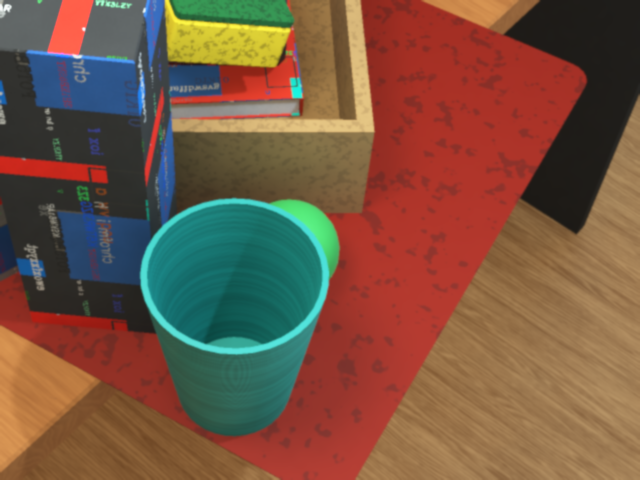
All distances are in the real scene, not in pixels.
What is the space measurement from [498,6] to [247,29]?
0.237m

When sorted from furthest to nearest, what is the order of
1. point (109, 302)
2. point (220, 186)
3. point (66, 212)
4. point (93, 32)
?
point (220, 186) > point (109, 302) > point (66, 212) > point (93, 32)

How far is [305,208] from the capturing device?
640mm

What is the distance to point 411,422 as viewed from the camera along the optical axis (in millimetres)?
1355

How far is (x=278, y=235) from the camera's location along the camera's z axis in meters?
0.577

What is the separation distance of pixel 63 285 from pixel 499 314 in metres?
0.916

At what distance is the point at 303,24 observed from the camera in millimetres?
798

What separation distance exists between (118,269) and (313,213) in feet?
0.371

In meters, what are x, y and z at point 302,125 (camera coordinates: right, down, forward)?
(-0.010, -0.064, 0.647)

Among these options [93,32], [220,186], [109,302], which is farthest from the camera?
[220,186]

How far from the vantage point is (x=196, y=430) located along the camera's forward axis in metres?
0.615

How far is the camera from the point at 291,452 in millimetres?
611

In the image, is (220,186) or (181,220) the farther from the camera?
(220,186)

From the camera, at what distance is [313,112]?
0.750 meters

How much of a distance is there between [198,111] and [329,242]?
153 mm

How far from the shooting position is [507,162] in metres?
0.740

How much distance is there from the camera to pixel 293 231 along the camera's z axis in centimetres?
56.8

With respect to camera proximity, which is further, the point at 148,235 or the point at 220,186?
the point at 220,186

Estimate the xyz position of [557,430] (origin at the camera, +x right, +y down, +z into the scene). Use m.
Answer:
(0.280, 0.225, 1.361)

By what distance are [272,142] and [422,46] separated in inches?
7.60

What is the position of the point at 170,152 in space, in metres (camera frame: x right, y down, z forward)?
(-0.080, -0.047, 0.618)

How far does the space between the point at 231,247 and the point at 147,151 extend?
0.081 m
